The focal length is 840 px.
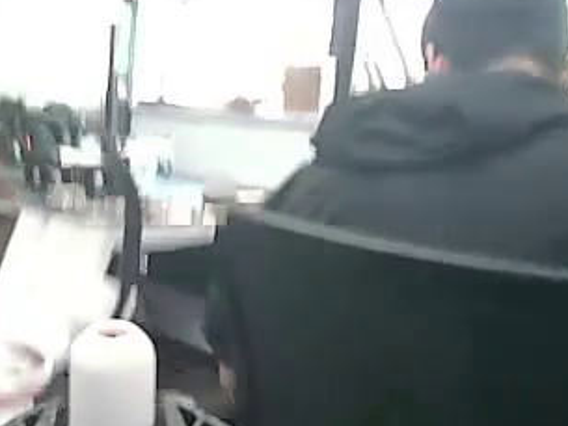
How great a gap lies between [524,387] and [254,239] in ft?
0.816

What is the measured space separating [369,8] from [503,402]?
2110 millimetres

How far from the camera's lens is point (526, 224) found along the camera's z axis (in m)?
0.676

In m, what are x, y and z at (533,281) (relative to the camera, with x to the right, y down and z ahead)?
(0.177, 0.050, 0.623)

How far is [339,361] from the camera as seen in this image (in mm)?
709

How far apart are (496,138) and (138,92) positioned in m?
2.408

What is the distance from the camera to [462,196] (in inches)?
27.88

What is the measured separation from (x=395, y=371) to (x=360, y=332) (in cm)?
4.2

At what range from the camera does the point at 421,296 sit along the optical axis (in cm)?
66.2

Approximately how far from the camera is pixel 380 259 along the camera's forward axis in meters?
0.672

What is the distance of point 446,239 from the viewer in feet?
2.311

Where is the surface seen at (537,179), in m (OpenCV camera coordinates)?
(0.195, -0.025, 0.685)

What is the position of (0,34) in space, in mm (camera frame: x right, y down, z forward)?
(-899, -570, 2654)

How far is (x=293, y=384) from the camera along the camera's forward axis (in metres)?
0.743

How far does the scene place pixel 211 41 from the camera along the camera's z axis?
2.873 metres

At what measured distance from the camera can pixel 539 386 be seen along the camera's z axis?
64.1cm
